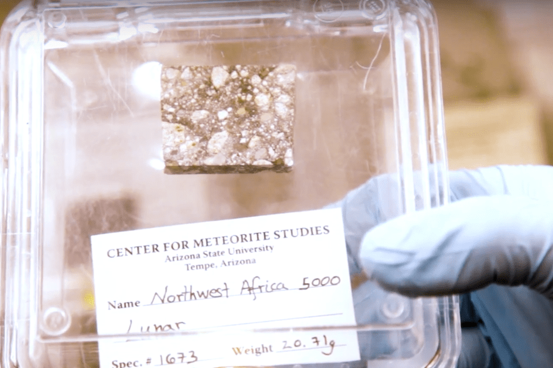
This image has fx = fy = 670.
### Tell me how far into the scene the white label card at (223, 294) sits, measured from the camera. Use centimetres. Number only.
16.0

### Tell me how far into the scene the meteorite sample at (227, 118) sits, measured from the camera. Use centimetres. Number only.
16.2

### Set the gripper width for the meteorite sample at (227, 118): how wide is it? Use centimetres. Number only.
3.2

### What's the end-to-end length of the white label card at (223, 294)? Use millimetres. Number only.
61

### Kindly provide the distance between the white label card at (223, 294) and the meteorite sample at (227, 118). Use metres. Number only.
0.042

